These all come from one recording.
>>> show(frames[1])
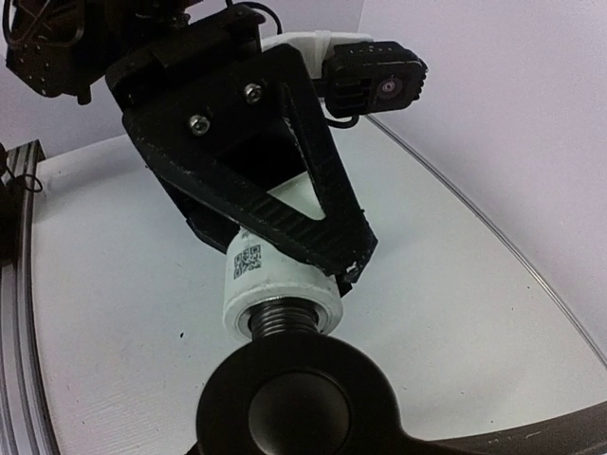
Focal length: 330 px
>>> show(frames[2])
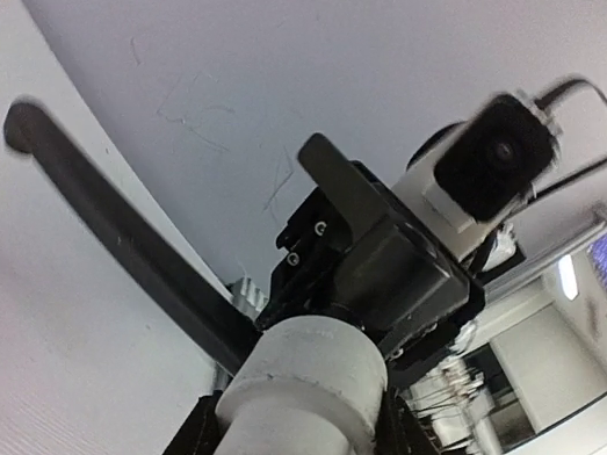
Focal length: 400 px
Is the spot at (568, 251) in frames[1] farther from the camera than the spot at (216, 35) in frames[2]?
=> No
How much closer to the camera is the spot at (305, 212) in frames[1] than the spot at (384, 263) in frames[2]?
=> 2.1 centimetres
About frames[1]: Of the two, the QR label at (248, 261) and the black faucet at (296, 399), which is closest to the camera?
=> The black faucet
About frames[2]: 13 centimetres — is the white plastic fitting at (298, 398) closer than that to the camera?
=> Yes
